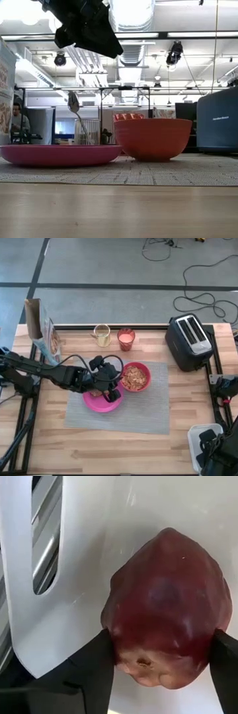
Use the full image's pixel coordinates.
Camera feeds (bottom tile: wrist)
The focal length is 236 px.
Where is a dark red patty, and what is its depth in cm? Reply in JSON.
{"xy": [168, 610], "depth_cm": 8.9}
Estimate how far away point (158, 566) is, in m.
0.094
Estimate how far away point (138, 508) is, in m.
0.126
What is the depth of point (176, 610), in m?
0.090
